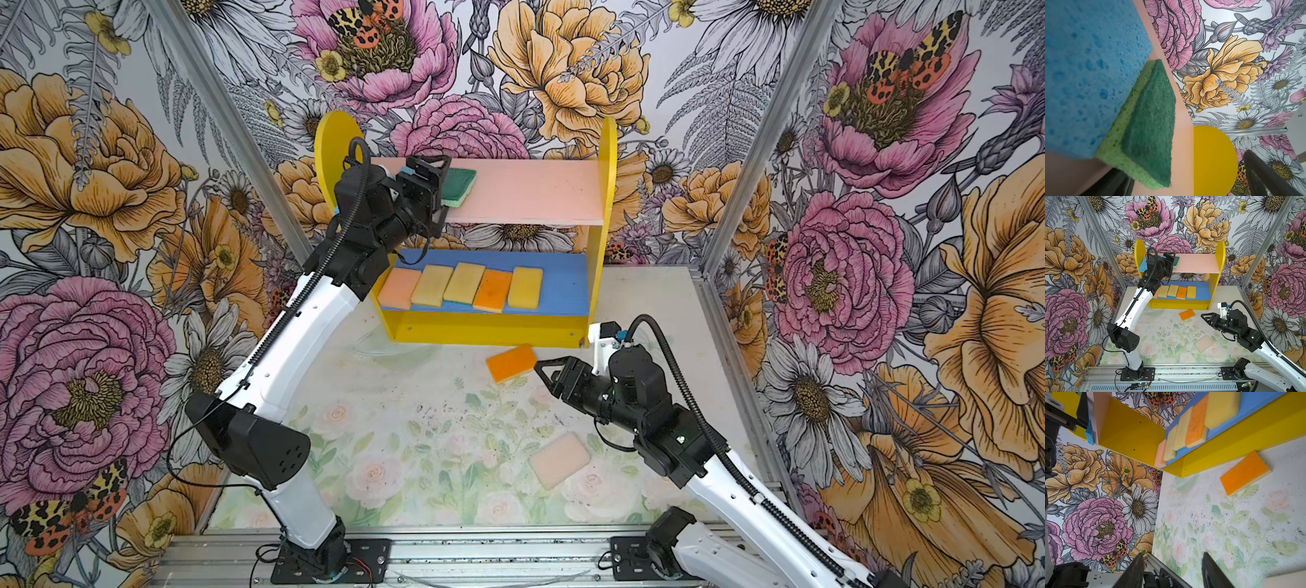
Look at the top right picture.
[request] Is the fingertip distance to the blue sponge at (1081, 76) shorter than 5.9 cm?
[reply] No.
